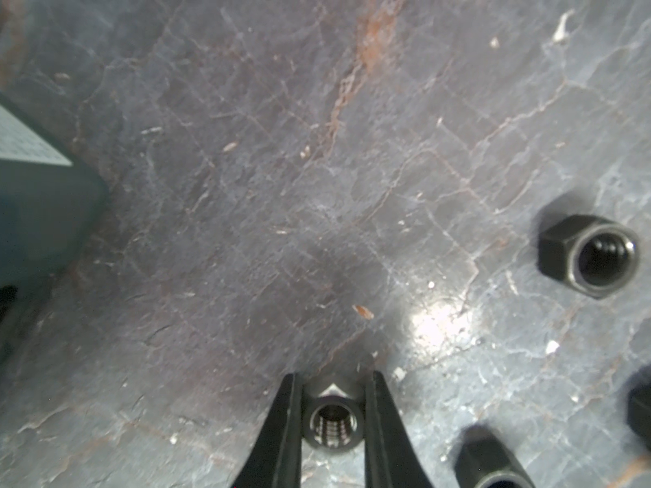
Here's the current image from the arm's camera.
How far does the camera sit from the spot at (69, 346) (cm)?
10.2 centimeters
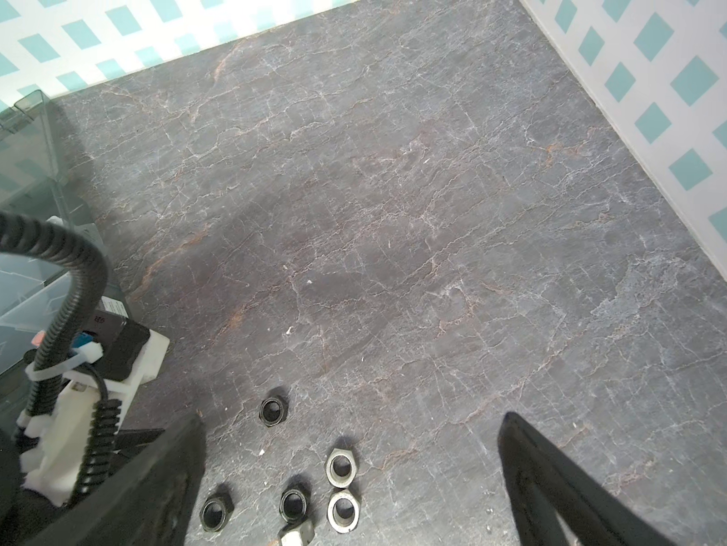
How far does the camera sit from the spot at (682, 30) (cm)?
28.7 centimeters
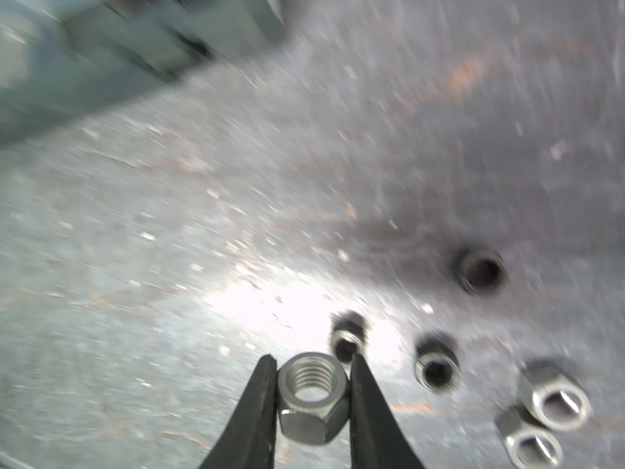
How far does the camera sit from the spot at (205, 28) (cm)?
10.4 centimeters
